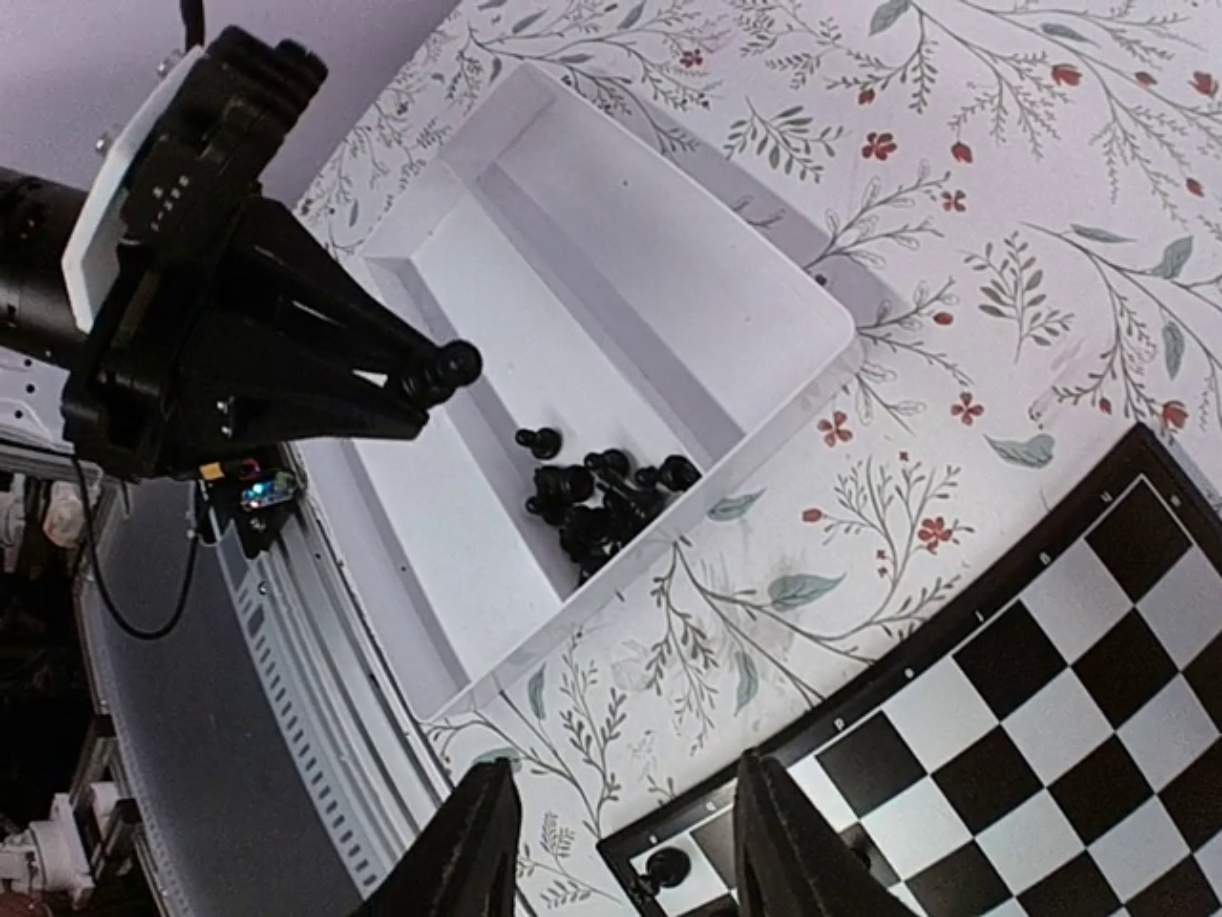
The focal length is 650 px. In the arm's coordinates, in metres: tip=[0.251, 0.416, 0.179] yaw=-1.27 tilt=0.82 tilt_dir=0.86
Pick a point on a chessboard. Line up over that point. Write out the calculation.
Chessboard: at (1020, 765)
Spot straight below the gripper: (833, 669)
Error right in the picture ≈ 0.073 m
Error up in the picture ≈ -0.037 m
Picture right, in the arm's axes = (cos(yaw), sin(yaw)) = (cos(-1.27), sin(-1.27)) = (0.296, -0.955)
Picture up, in the arm's axes = (-sin(yaw), cos(yaw)) = (0.955, 0.296)
Move = error right × picture right + error up × picture up = 0.073 × (0.296, -0.955) + (-0.037) × (0.955, 0.296) = (-0.014, -0.081) m
Goal = tip + move = (0.251, 0.416) + (-0.014, -0.081) = (0.237, 0.335) m
Distance to move = √((-0.014)² + (-0.081)²) = 0.082 m
Lined up before the move (within 0.02 m)? 0.082 ≥ 0.02, so no
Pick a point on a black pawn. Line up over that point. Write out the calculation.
Black pawn: at (545, 440)
Spot straight below the gripper: (833, 669)
Error right in the picture ≈ -0.126 m
Error up in the picture ≈ 0.107 m
Picture right, in the arm's axes = (cos(yaw), sin(yaw)) = (cos(-1.27), sin(-1.27)) = (0.296, -0.955)
Picture up, in the arm's axes = (-sin(yaw), cos(yaw)) = (0.955, 0.296)
Move = error right × picture right + error up × picture up = -0.126 × (0.296, -0.955) + 0.107 × (0.955, 0.296) = (0.065, 0.152) m
Goal = tip + move = (0.251, 0.416) + (0.065, 0.152) = (0.316, 0.568) m
Distance to move = √(0.065² + 0.152²) = 0.165 m
Lined up before the move (within 0.02 m)? 0.165 ≥ 0.02, so no
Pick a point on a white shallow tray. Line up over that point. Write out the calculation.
White shallow tray: at (638, 323)
Spot straight below the gripper: (833, 669)
Error right in the picture ≈ -0.078 m
Error up in the picture ≈ 0.159 m
Picture right, in the arm's axes = (cos(yaw), sin(yaw)) = (cos(-1.27), sin(-1.27)) = (0.296, -0.955)
Picture up, in the arm's axes = (-sin(yaw), cos(yaw)) = (0.955, 0.296)
Move = error right × picture right + error up × picture up = -0.078 × (0.296, -0.955) + 0.159 × (0.955, 0.296) = (0.129, 0.122) m
Goal = tip + move = (0.251, 0.416) + (0.129, 0.122) = (0.380, 0.538) m
Distance to move = √(0.129² + 0.122²) = 0.178 m
Lined up before the move (within 0.02 m)? 0.178 ≥ 0.02, so no
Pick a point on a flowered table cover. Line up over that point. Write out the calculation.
Flowered table cover: at (1007, 161)
Spot straight below the gripper: (833, 669)
Error right in the picture ≈ 0.105 m
Error up in the picture ≈ 0.204 m
Picture right, in the arm's axes = (cos(yaw), sin(yaw)) = (cos(-1.27), sin(-1.27)) = (0.296, -0.955)
Picture up, in the arm's axes = (-sin(yaw), cos(yaw)) = (0.955, 0.296)
Move = error right × picture right + error up × picture up = 0.105 × (0.296, -0.955) + 0.204 × (0.955, 0.296) = (0.226, -0.040) m
Goal = tip + move = (0.251, 0.416) + (0.226, -0.040) = (0.477, 0.376) m
Distance to move = √(0.226² + (-0.040)²) = 0.230 m
Lined up before the move (within 0.02 m)? 0.230 ≥ 0.02, so no
